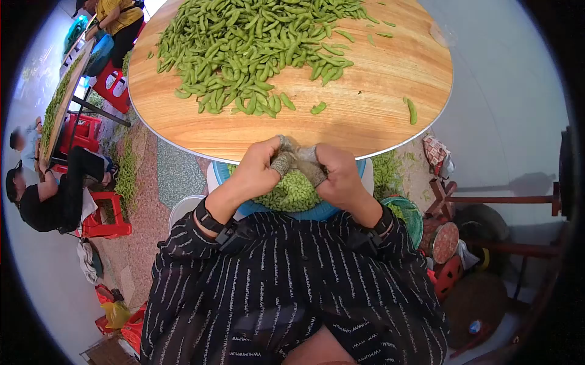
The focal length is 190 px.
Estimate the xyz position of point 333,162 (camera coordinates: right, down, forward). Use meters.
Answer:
(0.053, -0.015, 0.225)

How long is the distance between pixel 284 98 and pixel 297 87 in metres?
0.04

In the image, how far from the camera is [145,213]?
1077mm

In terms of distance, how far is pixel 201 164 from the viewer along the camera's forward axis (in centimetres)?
108.9

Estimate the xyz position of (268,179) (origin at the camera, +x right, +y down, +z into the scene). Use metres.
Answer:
(-0.026, 0.006, 0.235)

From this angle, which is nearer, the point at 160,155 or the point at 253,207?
the point at 253,207

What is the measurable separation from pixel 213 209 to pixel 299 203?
13.37 inches

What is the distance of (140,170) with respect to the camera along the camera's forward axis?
111.0cm

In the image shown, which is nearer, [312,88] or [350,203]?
[350,203]

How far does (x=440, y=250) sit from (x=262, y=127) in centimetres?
109.7

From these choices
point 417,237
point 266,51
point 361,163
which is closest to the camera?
point 266,51

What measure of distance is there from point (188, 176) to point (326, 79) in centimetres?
107.9

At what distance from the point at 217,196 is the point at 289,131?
0.17m

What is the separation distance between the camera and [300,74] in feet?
1.11

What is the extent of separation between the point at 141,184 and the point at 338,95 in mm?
1469

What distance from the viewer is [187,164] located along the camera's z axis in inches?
43.44

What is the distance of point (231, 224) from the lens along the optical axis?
0.849 feet

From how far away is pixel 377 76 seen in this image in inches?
13.20

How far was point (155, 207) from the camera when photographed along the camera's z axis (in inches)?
42.29

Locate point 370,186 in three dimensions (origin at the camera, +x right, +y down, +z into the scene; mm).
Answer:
(249, 37, 541)

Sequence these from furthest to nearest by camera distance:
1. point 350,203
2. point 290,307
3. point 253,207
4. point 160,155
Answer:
point 160,155, point 253,207, point 350,203, point 290,307

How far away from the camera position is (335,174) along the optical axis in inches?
8.97

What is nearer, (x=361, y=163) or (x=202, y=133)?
(x=202, y=133)
